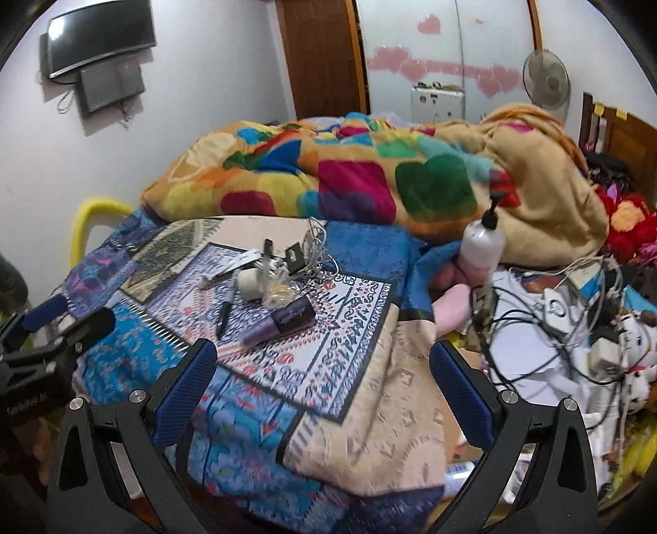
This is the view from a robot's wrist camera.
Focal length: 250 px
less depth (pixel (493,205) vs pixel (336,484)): pixel (336,484)
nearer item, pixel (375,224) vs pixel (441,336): pixel (441,336)
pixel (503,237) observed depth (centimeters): 30.8
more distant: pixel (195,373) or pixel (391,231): pixel (391,231)
